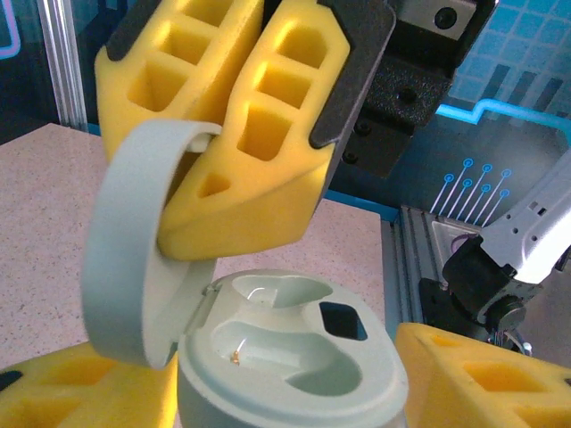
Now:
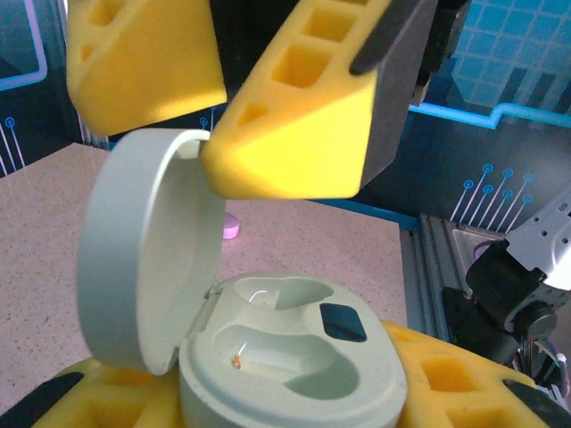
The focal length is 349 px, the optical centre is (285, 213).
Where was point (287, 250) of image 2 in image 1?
hidden
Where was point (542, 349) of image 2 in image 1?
[509, 338]
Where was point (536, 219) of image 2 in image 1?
[508, 217]
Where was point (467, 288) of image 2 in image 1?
[443, 280]
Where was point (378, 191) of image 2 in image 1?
[361, 182]
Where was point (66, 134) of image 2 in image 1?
[42, 113]
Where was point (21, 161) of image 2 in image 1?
out of view
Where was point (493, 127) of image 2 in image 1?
[475, 122]
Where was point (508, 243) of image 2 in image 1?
[482, 240]
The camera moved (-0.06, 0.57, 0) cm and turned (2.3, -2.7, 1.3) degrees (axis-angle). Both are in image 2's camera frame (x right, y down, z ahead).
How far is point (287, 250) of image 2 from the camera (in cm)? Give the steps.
Same point in image 1: hidden, so can't triangulate
Estimated depth ≈ 55.4 cm
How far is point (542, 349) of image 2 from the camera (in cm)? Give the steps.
Same point in image 1: (509, 338)
Lens distortion: small
Without the rotation = (509, 338) rotated by (-2.3, 2.7, -1.3) degrees = (540, 353)
Parallax in y = 353 − 349 = 4 px, too small to triangulate
Estimated depth ≈ 43.1 cm
